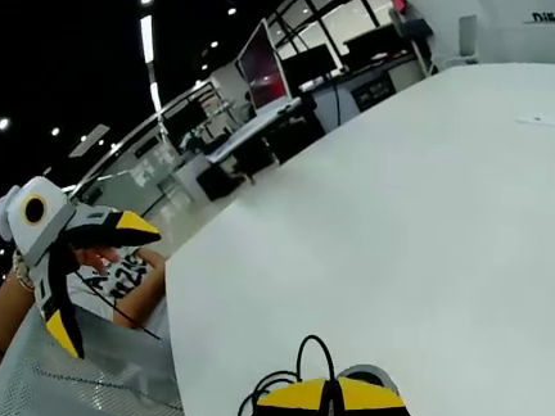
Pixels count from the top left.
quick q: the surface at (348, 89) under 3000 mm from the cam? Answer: yes
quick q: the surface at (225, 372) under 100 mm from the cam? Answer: no
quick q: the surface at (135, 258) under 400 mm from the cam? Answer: no
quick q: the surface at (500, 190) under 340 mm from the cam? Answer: yes
